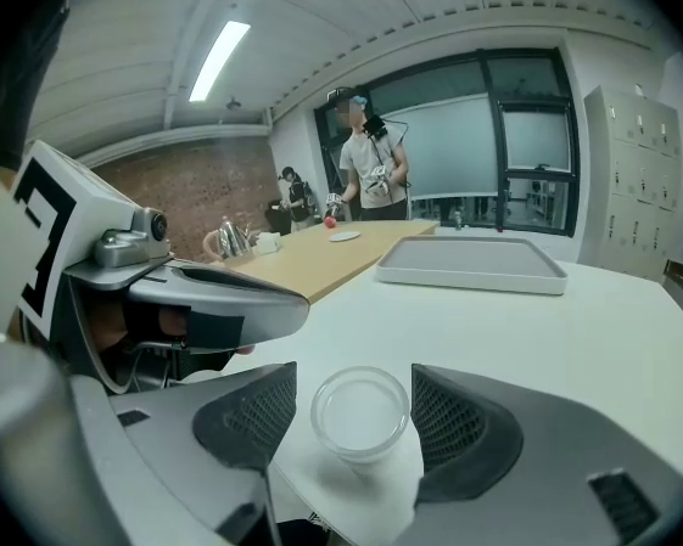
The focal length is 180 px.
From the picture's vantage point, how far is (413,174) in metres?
2.204

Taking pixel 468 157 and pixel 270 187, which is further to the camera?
pixel 270 187

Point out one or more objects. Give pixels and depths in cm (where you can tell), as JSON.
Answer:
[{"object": "tray", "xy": [471, 265], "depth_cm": 34.1}, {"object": "cup", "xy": [358, 414]}]

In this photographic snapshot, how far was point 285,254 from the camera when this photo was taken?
799 millimetres

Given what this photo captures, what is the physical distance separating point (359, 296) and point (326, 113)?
11.529 feet

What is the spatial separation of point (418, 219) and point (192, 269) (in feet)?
8.992

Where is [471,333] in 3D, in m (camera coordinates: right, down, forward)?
(0.172, 0.080, 0.204)

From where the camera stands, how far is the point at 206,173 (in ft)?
8.060

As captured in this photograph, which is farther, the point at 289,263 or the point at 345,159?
the point at 345,159

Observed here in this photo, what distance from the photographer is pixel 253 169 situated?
3.047 m

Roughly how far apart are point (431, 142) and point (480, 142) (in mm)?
589

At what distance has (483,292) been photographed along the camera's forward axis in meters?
0.271

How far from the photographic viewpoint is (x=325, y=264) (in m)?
0.572

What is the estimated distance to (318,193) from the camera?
296.6 centimetres

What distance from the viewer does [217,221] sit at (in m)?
2.752

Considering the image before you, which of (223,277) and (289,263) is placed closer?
(223,277)

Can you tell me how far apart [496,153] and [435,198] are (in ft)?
3.068

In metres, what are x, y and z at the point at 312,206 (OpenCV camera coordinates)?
(-0.507, -1.152, 3.068)
